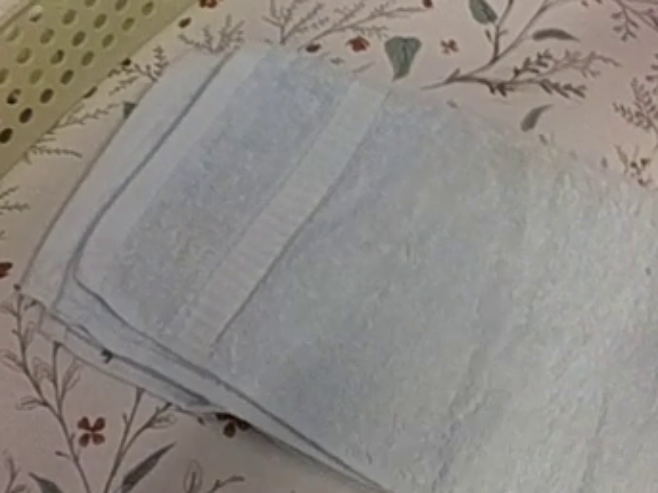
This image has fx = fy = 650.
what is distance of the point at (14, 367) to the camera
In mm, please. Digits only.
271

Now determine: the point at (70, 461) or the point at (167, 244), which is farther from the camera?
point at (167, 244)

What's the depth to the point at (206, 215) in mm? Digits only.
300

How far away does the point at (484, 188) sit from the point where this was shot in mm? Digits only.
289

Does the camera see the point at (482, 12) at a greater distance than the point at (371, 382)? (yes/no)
yes

